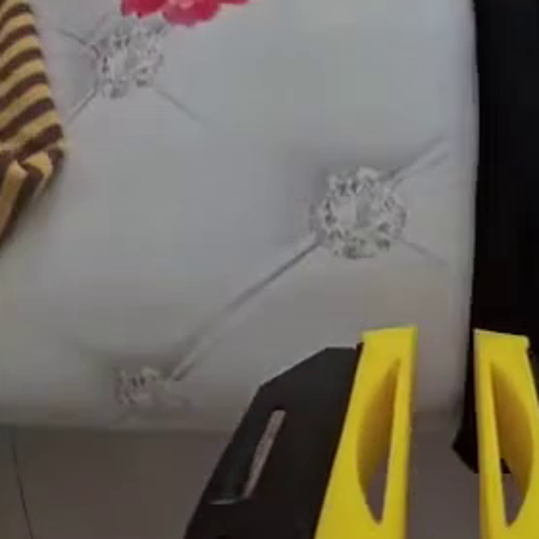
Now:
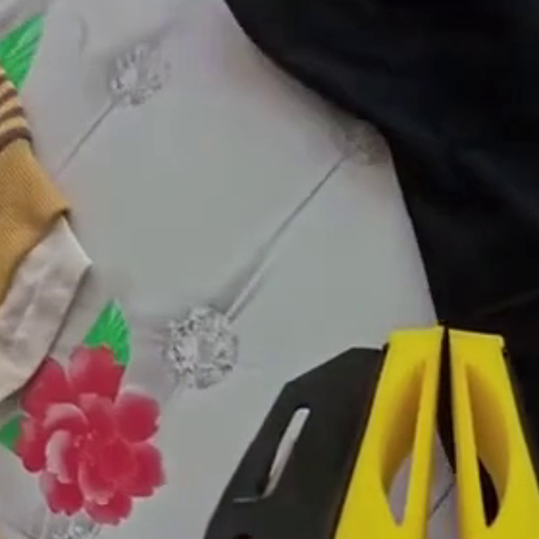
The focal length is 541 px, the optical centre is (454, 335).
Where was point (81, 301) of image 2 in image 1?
out of view
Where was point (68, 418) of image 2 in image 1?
out of view
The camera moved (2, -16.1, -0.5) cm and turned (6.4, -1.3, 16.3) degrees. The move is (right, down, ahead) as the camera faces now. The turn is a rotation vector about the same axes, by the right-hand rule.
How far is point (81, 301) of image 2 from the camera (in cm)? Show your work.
Match in image 1: out of view, so can't triangulate
Depth ≈ 22.0 cm
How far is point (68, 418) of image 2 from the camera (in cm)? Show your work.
Match in image 1: out of view, so can't triangulate
Depth ≈ 21.7 cm
